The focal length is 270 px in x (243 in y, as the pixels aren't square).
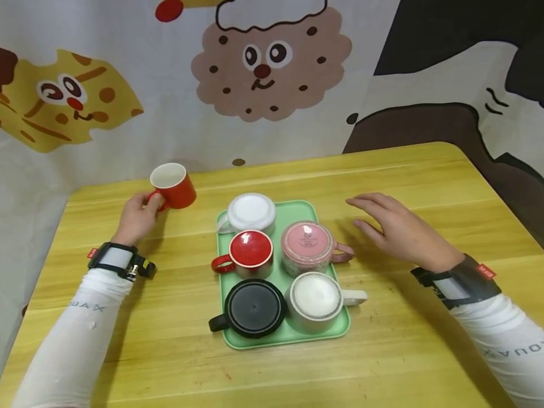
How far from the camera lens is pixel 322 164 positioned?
687mm

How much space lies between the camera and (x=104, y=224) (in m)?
0.605

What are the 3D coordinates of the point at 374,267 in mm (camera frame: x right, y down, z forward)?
(197, 136, 535)

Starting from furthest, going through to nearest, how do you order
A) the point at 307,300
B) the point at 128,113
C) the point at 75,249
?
the point at 75,249 > the point at 128,113 > the point at 307,300

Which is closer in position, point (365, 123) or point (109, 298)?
point (109, 298)

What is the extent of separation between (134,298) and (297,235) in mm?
344

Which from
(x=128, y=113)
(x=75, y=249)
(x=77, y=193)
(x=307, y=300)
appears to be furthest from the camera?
(x=77, y=193)

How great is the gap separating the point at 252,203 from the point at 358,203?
0.611 feet

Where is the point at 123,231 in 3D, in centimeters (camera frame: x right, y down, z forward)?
(-26.2, 5.4, 45.0)

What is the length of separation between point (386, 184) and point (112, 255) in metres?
0.600

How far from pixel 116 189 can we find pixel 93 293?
362mm

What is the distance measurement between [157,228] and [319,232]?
36.6cm

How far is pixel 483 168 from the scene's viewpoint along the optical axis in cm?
66.1

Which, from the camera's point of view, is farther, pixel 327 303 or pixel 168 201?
pixel 168 201

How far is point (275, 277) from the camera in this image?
1.684 ft

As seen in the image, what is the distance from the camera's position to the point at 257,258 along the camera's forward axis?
441 mm

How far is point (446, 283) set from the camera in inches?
15.12

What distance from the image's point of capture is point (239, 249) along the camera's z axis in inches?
17.61

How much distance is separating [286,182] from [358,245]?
22.9 cm

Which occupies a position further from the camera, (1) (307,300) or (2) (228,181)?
(2) (228,181)

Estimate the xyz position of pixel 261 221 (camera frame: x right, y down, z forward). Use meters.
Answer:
(-0.020, 0.037, 0.499)

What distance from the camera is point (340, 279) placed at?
51.9 cm

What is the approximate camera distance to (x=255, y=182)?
0.662 meters
